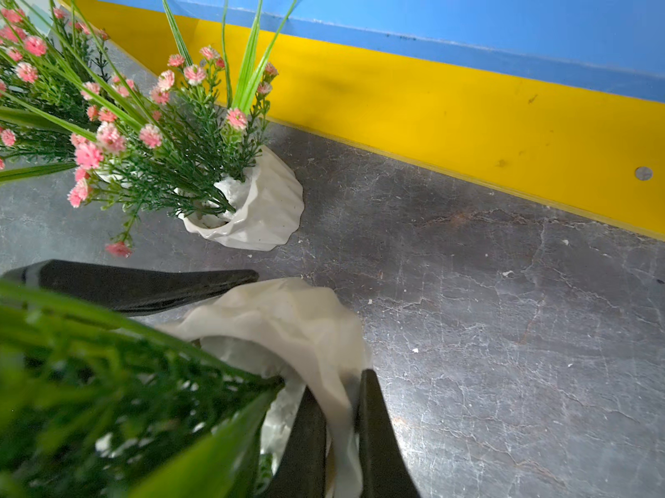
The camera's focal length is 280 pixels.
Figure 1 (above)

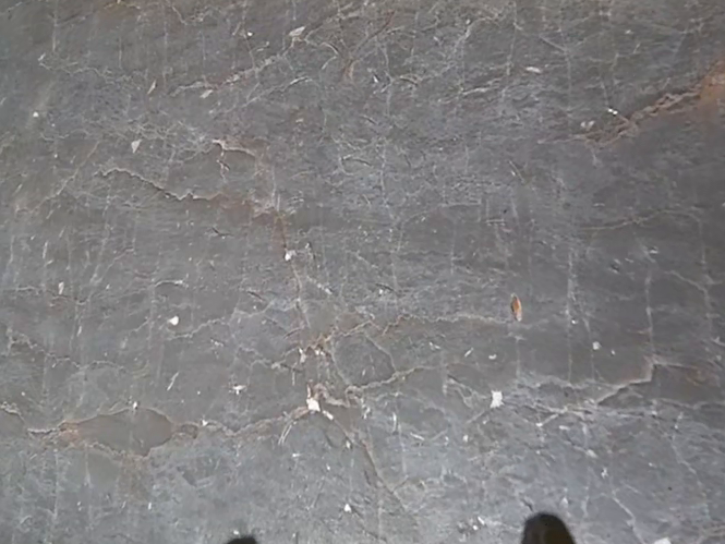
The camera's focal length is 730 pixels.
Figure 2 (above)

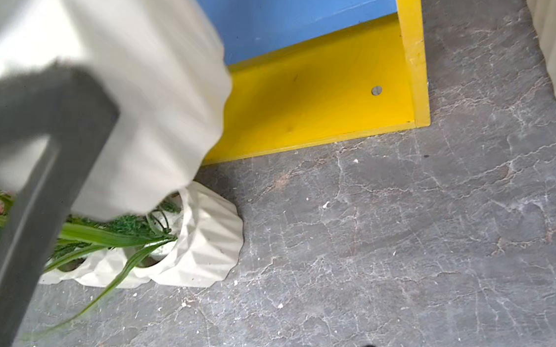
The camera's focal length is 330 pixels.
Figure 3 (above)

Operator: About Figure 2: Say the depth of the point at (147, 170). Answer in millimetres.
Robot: About 305 mm.
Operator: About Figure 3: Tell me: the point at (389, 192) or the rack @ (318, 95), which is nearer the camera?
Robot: Looks like the point at (389, 192).
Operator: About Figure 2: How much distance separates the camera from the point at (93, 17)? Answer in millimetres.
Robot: I'd estimate 337 mm.
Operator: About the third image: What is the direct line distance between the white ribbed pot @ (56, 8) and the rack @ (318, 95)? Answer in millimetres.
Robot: roughly 276 mm
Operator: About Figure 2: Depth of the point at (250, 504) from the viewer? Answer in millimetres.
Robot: About 259 mm from the camera.
